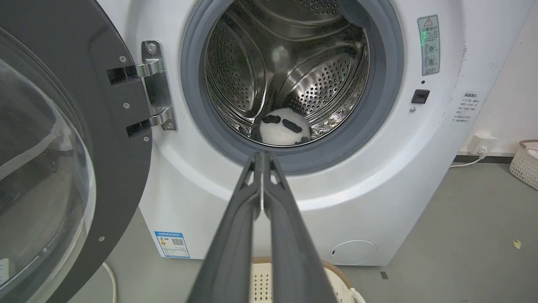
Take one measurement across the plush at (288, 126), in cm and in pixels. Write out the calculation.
Actual size ≈ 14.3 cm
Edge pixels: (256, 126), (309, 126)
Size in the image = 309 - 256 = 53 px
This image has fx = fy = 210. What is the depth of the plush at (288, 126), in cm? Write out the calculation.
Distance = focal length × actual size / size in the image = 210 × 14.3 / 53 = 56.7 cm
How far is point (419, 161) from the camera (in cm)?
35.6
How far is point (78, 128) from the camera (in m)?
0.230
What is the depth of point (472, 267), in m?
0.554
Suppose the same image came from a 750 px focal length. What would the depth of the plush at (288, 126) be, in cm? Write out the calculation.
Distance = focal length × actual size / size in the image = 750 × 14.3 / 53 = 202.4 cm
